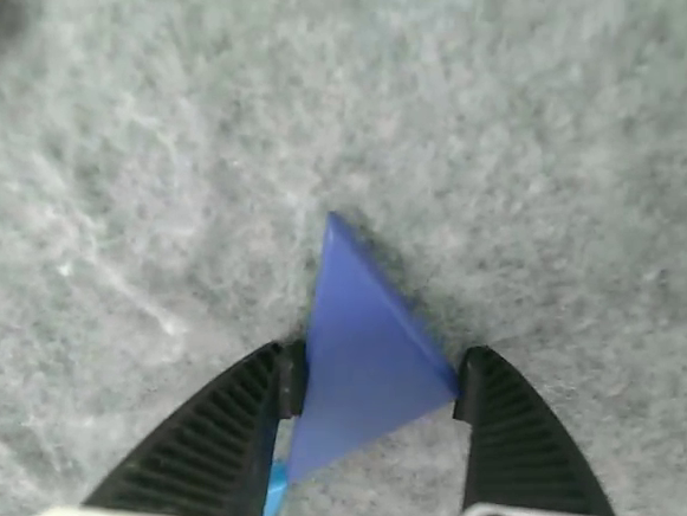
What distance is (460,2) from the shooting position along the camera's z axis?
9.5 cm

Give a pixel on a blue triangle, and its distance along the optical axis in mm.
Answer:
(356, 326), 116 mm

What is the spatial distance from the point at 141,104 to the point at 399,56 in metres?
0.051

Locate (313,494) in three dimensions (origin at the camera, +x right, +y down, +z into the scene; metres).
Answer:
(-0.009, 0.069, 0.154)

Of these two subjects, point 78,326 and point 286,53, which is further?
point 78,326

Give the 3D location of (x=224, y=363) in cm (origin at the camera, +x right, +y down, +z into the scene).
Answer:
(-2.9, 2.6, 13.2)

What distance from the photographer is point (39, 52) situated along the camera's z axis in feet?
0.340

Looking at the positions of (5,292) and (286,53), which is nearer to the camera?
(286,53)

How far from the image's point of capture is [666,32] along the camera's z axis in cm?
9.6

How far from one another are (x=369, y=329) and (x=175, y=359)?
0.051 meters

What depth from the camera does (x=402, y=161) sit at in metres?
0.109

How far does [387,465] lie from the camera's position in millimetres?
147

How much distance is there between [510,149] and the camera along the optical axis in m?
0.106

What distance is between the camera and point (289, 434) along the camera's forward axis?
143mm

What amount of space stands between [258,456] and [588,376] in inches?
3.22

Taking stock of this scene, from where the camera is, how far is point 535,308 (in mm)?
121
